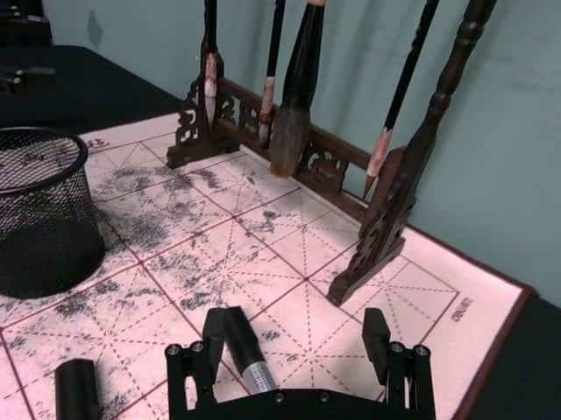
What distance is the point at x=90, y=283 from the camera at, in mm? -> Approximately 269mm.
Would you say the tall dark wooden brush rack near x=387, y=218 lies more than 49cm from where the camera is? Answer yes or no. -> no
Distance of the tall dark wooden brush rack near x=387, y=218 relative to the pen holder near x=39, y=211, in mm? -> Roughly 239mm in a straight line.
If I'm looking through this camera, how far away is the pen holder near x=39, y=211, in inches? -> I'd say 8.6in.
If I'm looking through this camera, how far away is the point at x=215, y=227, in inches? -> 13.3in or so.
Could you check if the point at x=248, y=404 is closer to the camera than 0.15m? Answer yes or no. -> yes
